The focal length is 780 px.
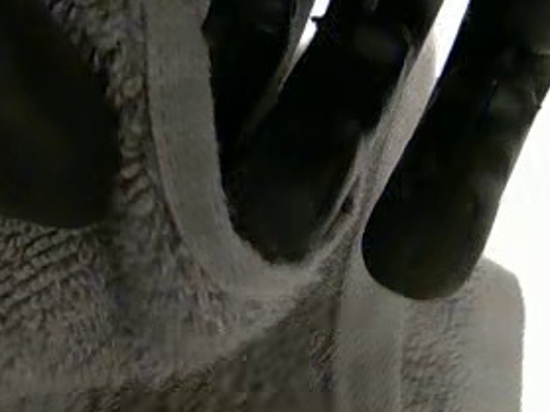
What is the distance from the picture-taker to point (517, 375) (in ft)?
0.705

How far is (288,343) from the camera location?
170 mm

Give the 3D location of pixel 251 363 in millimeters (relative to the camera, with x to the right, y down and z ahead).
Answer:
(-5, 34, 164)

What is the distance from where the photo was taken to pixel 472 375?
20.3 cm

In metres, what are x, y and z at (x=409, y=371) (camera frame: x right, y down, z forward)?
(0.032, 0.040, 0.190)

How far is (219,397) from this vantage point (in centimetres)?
15.8

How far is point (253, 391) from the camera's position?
6.33 inches

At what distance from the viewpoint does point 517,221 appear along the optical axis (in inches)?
11.19

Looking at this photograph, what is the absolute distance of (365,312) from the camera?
18.5 cm

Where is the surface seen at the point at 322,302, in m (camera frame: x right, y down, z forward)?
(0.010, 0.022, 0.179)

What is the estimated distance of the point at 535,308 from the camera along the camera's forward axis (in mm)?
254

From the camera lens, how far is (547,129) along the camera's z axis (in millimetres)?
344
